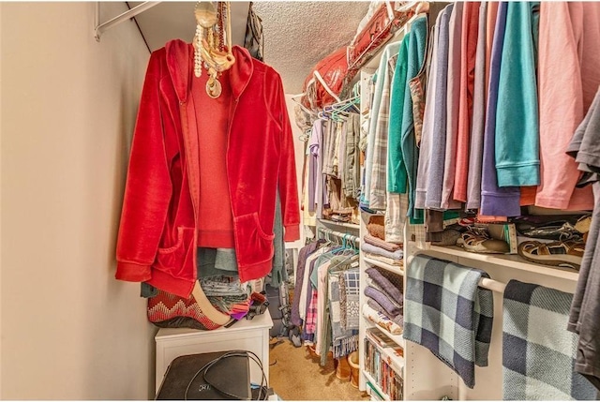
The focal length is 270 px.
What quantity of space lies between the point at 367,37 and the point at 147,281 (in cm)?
157

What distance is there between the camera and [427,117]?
91 centimetres

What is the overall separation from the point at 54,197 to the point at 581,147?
1.00 meters

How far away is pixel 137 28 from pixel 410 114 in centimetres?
102

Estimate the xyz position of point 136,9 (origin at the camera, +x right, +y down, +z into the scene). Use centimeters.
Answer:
(-37, -43, 61)

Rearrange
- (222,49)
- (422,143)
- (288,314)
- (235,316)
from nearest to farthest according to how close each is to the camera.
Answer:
(222,49) < (422,143) < (235,316) < (288,314)

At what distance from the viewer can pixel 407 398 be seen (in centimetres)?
123

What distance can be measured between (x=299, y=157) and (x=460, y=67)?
2.14 metres

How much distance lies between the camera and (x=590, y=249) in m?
0.53

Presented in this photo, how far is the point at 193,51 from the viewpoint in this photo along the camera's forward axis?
822mm

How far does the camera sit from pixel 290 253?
274 cm

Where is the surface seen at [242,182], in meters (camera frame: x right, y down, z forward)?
(-0.17, -0.06, 0.82)

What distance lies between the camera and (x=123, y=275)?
2.40ft

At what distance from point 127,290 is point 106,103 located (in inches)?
23.3

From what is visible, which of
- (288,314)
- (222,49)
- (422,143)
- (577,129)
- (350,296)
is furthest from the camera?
(288,314)

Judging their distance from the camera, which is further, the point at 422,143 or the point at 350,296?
the point at 350,296

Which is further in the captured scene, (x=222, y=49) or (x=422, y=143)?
(x=422, y=143)

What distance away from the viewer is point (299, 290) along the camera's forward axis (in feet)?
7.07

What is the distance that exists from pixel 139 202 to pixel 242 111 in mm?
398

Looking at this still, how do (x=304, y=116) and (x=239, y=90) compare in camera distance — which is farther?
(x=304, y=116)

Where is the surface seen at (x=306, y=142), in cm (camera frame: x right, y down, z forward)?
(6, -58, 270)

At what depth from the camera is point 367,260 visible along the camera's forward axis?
5.42ft

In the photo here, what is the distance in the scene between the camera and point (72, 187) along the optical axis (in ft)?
1.86
